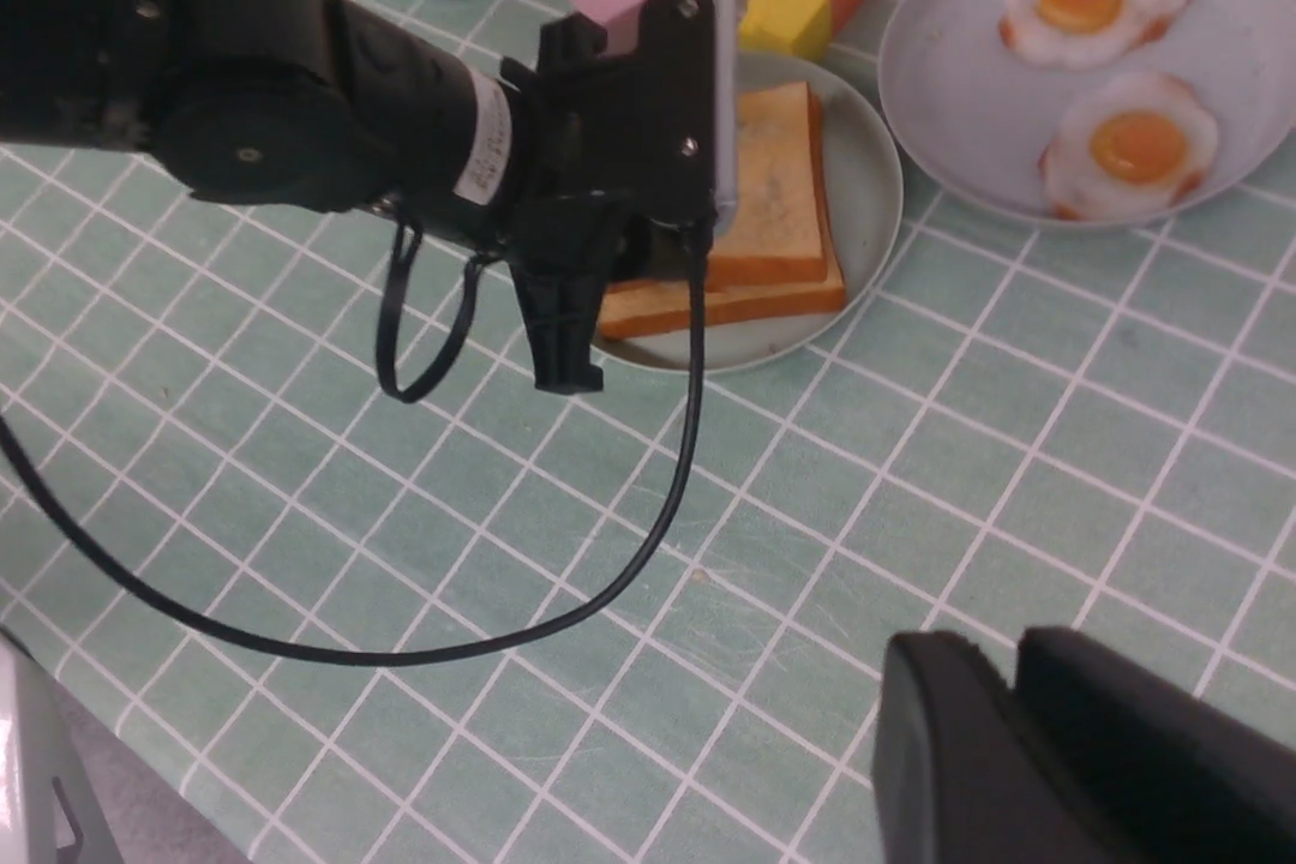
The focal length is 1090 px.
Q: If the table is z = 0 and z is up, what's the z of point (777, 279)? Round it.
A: 3 cm
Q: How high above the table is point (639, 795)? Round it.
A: 0 cm
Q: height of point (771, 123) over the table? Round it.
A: 5 cm
